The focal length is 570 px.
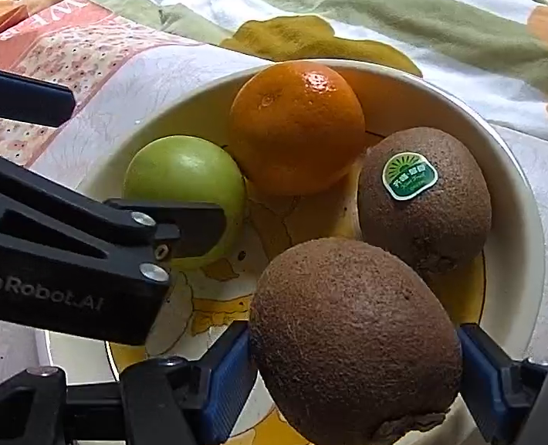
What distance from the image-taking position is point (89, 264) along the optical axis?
119 millimetres

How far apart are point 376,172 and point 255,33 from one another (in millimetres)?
496

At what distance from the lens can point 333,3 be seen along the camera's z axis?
644mm

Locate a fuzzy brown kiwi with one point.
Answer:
(355, 341)

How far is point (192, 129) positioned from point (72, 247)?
156 millimetres

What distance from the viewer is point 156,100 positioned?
1.091ft

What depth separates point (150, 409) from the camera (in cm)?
8.4

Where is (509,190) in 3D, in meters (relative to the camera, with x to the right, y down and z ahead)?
(0.085, -0.011, 0.197)

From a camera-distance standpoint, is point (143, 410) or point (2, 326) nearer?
point (143, 410)

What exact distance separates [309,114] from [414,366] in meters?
0.132

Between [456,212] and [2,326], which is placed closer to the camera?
[456,212]

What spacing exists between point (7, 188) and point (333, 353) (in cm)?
9.2

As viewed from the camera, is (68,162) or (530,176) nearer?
(530,176)

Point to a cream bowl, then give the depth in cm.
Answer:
(529, 218), 18.7 cm

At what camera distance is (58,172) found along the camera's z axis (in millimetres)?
322

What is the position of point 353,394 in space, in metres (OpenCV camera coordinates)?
(0.016, 0.036, 0.115)

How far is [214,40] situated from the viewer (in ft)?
2.205

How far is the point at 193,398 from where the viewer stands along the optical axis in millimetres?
101

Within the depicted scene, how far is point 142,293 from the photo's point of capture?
0.410 feet
